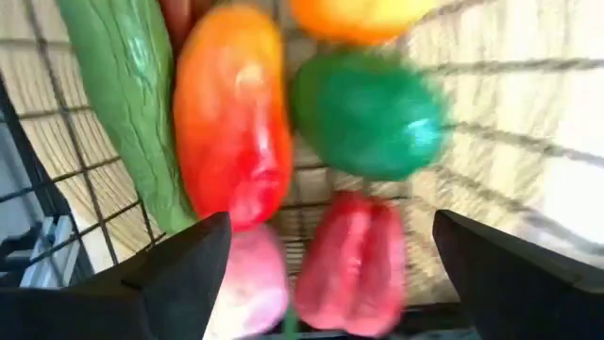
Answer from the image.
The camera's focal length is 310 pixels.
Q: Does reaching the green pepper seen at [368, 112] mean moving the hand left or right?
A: right
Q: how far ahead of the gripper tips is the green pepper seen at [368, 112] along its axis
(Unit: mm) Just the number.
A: 50
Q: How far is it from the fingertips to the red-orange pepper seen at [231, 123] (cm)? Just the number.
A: 8
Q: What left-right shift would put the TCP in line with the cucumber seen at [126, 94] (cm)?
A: 10 to the left
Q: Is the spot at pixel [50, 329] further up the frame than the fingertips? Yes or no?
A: No.
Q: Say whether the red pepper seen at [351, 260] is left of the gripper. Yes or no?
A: No.
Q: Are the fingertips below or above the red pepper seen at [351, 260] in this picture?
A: Above.
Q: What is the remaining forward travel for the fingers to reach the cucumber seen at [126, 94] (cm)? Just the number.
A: 6
